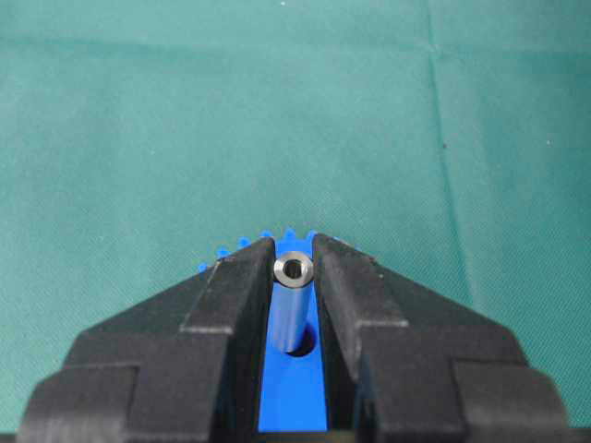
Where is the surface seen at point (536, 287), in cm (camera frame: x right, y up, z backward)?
(9.3, -2.2, -22.7)

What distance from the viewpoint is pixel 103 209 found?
22.2cm

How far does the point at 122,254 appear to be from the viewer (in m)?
0.217

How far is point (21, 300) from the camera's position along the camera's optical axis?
0.211 metres

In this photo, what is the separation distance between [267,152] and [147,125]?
49 millimetres

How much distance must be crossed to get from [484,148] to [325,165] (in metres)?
0.066

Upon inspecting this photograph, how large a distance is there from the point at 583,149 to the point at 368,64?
96mm

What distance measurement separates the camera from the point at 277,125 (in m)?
0.241

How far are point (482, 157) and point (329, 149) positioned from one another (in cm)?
6.3

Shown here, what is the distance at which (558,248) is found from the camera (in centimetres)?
23.4

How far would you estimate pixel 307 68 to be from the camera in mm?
253

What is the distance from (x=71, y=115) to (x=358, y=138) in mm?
114

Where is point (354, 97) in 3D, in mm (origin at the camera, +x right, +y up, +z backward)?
(26, 55, -249)

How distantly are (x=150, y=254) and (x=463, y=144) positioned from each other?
0.432ft

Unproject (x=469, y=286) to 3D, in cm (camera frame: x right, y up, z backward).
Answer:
(6.7, -2.1, -22.5)

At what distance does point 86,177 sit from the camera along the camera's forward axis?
0.743ft

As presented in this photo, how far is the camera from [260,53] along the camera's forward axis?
25.4 centimetres

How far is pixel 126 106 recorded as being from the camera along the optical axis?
0.239m
